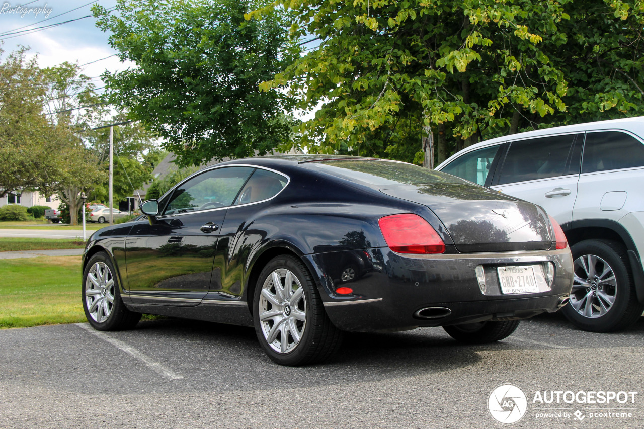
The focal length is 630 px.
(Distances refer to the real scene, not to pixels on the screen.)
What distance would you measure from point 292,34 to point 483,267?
908cm

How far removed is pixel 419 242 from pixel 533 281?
2.79 feet

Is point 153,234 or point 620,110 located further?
point 620,110

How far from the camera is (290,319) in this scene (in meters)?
4.25

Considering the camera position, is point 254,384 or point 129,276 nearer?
point 254,384

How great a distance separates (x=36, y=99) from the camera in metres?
27.1

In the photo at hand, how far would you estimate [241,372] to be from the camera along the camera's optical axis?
415 centimetres

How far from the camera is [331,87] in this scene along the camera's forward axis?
11.1 metres

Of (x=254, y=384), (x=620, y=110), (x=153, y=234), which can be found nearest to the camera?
(x=254, y=384)

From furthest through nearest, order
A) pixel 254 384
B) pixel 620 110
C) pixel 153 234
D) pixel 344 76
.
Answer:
1. pixel 344 76
2. pixel 620 110
3. pixel 153 234
4. pixel 254 384

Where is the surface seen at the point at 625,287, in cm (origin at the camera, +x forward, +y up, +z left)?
(535, -62, -257)

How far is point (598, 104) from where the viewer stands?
9.26 meters

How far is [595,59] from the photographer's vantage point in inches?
404

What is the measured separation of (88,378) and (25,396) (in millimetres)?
438

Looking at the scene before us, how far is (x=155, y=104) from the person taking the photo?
1498 centimetres

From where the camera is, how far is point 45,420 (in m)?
3.22

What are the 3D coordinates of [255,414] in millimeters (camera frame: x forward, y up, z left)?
(3230, -1021, 338)

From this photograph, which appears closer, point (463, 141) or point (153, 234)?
point (153, 234)

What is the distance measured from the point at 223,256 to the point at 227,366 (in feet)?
2.75

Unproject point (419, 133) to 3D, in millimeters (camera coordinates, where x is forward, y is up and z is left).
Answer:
(12328, 1590, -1909)

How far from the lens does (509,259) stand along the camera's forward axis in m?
3.97

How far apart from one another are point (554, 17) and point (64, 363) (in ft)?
26.9

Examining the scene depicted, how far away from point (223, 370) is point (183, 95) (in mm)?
12088
